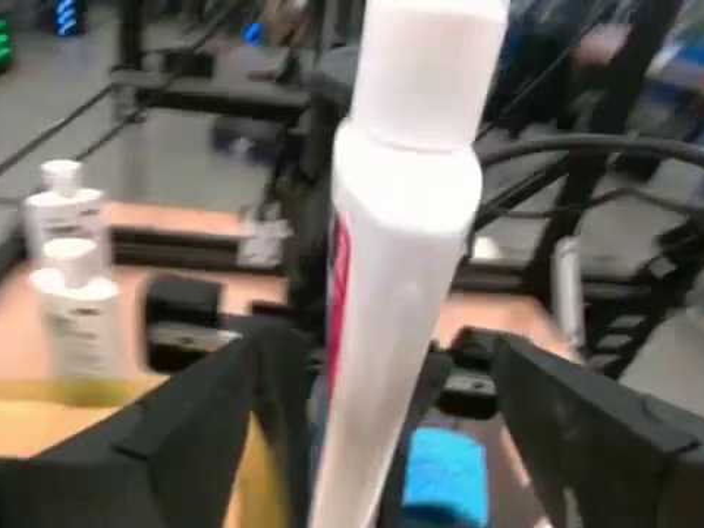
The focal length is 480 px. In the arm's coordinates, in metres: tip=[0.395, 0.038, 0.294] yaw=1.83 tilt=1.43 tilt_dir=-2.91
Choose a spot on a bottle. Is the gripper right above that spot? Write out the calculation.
Bottle: pixel (399, 250)
Spot straight below the gripper: (370, 351)
Offset right in the image ≈ 0.000 m
Offset up in the image ≈ -0.004 m
Image right, in the arm's axes = (cos(yaw), sin(yaw)) = (cos(1.83), sin(1.83)) = (-0.256, 0.967)
Image up, in the arm's axes = (-sin(yaw), cos(yaw)) = (-0.967, -0.256)
Move = offset right * image right + offset up * image up = 0.000 * (-0.256, 0.967) + (-0.004) * (-0.967, -0.256) = (0.004, 0.001) m
Target = tip + move = (0.395, 0.038) + (0.004, 0.001) = (0.399, 0.039) m
Length of the move = sqrt(0.004^2 + 0.001^2) = 0.004 m
Lined up (within 0.02 m)? 0.004 < 0.02, so yes
